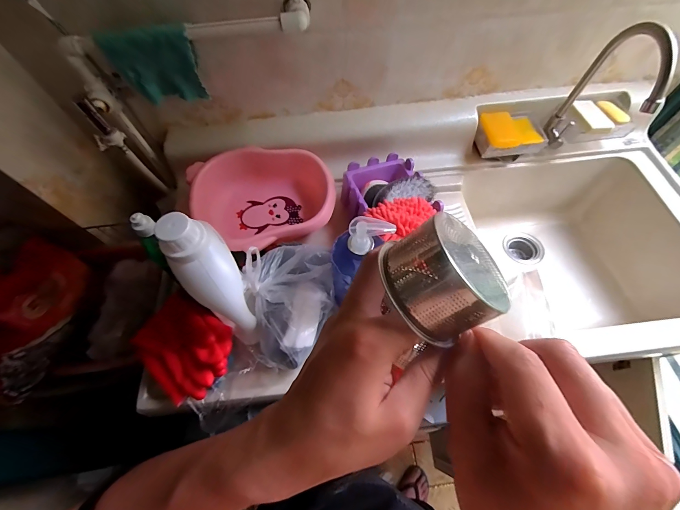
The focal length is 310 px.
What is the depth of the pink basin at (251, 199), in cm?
66.9
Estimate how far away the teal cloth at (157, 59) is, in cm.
55.0
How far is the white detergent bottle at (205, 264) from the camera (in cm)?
45.5
